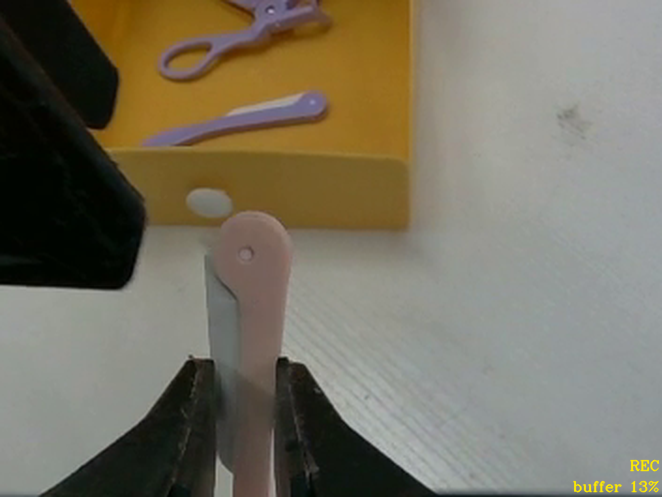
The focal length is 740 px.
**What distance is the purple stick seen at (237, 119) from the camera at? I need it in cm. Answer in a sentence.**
The depth is 39.2 centimetres.

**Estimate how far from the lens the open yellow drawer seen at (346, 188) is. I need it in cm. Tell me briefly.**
32.5 centimetres or so.

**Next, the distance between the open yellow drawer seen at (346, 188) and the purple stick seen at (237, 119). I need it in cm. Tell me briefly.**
Estimated: 9.7 centimetres.

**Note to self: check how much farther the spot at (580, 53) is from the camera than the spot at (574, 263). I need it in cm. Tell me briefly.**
About 5.2 centimetres further away.

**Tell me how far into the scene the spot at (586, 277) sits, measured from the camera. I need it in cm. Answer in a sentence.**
It's 33.9 centimetres away.

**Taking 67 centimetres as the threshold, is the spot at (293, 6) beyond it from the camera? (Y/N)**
N

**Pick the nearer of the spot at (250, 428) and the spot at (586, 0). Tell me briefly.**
the spot at (250, 428)

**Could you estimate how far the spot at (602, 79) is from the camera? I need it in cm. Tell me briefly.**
38.6 centimetres.

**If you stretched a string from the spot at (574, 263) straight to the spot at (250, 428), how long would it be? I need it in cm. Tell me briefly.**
Roughly 23.3 centimetres in a straight line.

